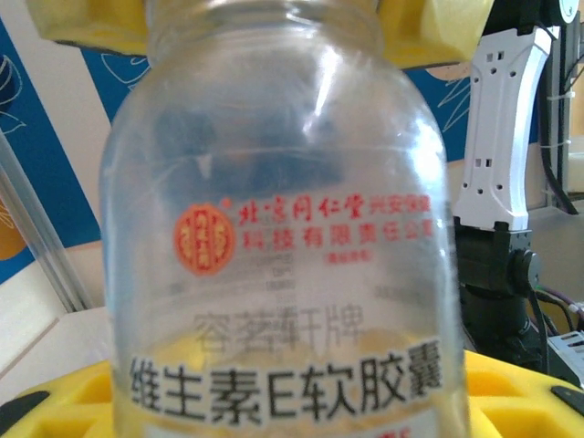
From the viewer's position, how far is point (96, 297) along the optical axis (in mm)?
807

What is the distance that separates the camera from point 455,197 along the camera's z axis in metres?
0.696

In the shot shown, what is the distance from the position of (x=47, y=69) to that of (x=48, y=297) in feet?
1.507

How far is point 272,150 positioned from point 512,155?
362mm

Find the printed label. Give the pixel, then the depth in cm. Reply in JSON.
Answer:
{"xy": [292, 319], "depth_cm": 4.9}

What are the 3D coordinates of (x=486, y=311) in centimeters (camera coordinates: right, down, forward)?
(21.2, 10.2, 38.9)

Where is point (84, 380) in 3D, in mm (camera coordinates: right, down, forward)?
(-38, 29, 65)

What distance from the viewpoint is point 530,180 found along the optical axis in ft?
2.101

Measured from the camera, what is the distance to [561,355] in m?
0.379

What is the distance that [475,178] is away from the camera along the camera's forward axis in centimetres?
36.6

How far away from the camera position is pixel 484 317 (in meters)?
0.393

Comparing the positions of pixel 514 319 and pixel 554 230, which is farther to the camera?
pixel 554 230

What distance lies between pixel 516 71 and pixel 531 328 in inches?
10.96

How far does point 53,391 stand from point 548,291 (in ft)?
1.766

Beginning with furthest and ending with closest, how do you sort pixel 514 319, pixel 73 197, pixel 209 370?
pixel 73 197 > pixel 514 319 > pixel 209 370

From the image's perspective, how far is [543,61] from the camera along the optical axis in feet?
1.098

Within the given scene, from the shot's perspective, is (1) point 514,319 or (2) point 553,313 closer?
(1) point 514,319

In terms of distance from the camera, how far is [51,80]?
658mm
